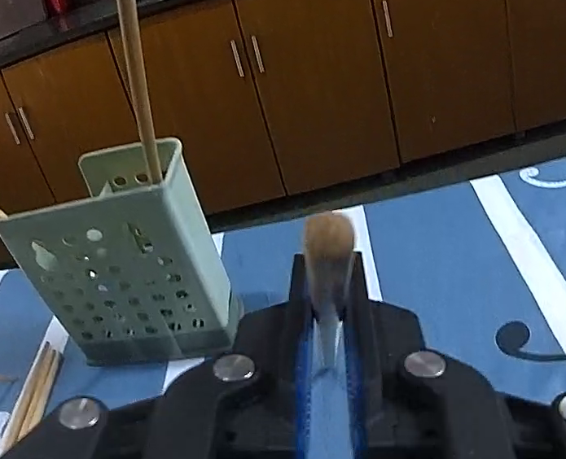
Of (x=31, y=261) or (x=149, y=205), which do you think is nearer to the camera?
(x=149, y=205)

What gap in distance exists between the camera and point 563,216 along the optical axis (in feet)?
1.231

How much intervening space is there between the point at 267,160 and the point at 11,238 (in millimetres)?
1298

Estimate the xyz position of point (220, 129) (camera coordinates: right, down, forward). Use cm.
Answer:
(-19.2, -29.9, 149.3)

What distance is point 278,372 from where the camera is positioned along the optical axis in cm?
8.7

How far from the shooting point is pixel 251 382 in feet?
0.267

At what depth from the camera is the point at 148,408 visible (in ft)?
0.260

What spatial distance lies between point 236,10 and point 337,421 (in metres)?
1.249

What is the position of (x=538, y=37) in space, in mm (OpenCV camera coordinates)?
(819, -594, 1366)

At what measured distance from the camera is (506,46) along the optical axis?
1.380m

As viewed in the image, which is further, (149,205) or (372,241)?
(372,241)

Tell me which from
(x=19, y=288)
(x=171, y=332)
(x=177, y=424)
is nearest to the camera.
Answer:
(x=177, y=424)

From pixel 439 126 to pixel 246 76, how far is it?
63.6 cm

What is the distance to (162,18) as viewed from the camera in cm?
129.1

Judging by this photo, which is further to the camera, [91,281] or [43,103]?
[43,103]

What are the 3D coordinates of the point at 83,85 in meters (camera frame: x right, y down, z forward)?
(-0.608, -0.412, 1.376)

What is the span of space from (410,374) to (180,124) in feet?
4.828

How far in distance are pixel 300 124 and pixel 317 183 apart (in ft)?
0.727

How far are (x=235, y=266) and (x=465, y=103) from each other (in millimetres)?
1295

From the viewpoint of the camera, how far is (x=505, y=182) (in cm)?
43.6

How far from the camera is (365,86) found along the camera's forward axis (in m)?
1.443

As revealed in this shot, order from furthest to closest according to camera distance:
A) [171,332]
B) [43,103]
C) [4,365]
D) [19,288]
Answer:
[43,103], [19,288], [4,365], [171,332]

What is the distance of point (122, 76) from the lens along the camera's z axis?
4.504ft
